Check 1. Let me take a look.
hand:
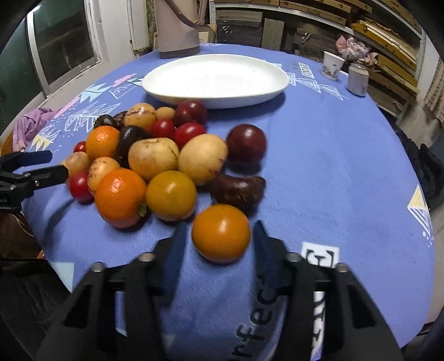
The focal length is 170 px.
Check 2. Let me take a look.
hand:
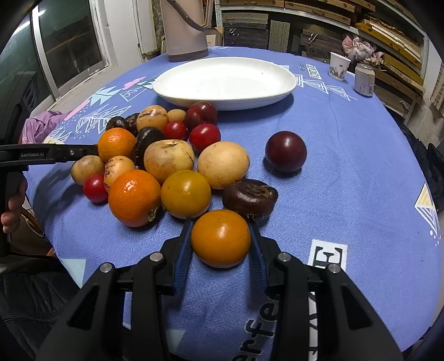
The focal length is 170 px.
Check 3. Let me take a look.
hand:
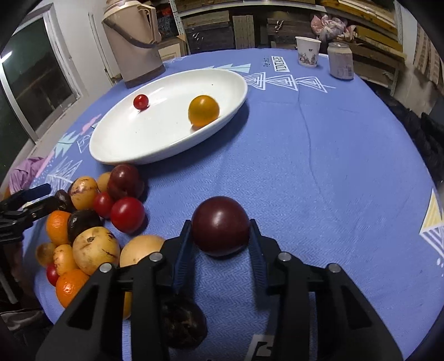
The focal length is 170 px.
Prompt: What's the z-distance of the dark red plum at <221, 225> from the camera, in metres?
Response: 0.100 m

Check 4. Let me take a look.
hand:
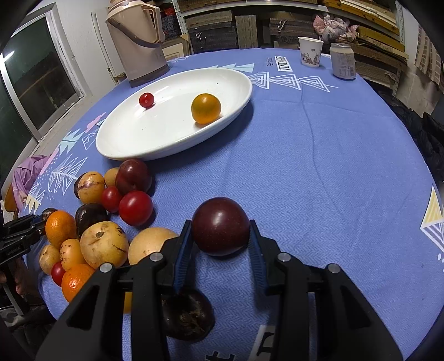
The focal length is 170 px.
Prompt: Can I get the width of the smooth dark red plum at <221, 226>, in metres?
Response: 0.038 m

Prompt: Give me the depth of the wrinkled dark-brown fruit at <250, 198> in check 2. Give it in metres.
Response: 0.109 m

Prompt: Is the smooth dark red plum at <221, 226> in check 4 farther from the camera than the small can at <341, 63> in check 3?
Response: no

